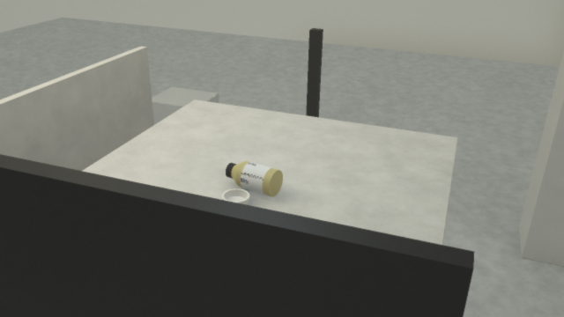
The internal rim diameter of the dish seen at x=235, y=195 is 4.5 centimeters.
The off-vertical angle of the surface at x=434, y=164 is 90 deg.
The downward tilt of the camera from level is 26 deg.
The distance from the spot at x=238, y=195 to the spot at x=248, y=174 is 4.4 centimeters.
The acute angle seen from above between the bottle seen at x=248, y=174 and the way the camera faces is 60 deg.
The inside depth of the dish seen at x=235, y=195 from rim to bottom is 1.3 centimeters.
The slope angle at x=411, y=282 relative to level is 90 deg.
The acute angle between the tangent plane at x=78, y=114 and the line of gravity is 0 deg.
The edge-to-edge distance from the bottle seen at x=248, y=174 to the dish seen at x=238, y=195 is 1.2 centimeters.
